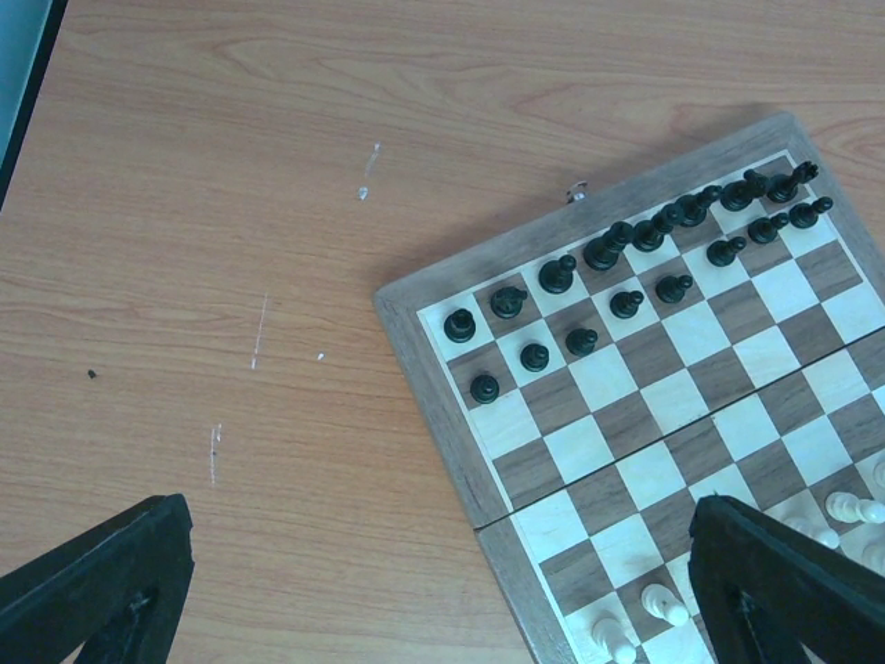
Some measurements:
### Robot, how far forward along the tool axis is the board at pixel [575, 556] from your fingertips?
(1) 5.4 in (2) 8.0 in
1

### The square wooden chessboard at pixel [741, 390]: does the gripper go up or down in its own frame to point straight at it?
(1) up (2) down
2

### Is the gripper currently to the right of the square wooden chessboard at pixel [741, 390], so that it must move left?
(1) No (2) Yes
1

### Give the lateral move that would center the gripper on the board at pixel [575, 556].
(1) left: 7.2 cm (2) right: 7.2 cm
2

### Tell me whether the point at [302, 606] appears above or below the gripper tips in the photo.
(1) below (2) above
1

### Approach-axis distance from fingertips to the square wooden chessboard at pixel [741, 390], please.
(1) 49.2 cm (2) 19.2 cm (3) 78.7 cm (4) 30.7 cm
2

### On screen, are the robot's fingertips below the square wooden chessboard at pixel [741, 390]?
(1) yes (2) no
1

